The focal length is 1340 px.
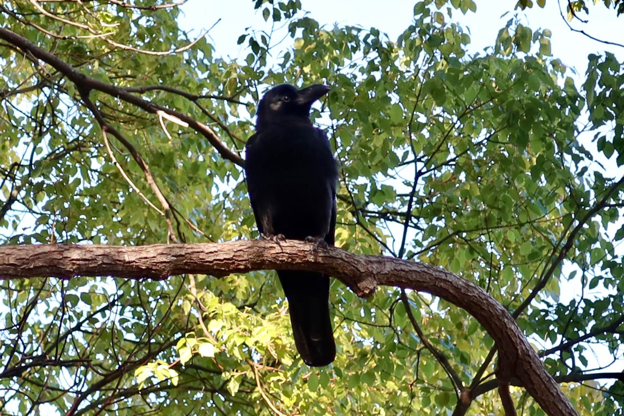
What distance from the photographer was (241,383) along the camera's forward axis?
12.6 m

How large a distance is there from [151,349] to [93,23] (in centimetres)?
321

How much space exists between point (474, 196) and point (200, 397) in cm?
372

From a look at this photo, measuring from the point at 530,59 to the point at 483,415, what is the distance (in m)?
6.54

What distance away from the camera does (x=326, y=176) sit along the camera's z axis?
29.5ft

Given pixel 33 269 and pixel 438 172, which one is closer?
pixel 33 269

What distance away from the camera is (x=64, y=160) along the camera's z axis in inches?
460

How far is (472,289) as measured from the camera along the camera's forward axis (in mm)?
6625

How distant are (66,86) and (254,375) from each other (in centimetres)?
283

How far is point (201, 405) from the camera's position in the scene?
12.3m

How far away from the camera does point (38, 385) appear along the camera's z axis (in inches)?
423

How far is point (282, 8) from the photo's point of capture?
10.5 meters

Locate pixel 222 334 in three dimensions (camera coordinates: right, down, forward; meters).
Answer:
(-0.66, 0.94, 9.98)

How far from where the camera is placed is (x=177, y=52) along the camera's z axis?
8961mm

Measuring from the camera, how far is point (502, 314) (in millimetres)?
6699

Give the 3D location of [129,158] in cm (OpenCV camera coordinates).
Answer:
(-165, -45, 1210)

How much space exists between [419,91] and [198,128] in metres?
1.61

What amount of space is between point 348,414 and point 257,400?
1.40m

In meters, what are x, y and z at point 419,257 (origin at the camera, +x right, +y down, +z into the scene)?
(0.99, 0.46, 12.43)

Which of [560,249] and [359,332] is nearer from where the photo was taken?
[560,249]

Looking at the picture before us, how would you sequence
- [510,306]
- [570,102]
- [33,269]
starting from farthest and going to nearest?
[510,306], [570,102], [33,269]

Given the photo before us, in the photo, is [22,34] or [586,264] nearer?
[586,264]

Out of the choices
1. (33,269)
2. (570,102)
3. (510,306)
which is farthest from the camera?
(510,306)
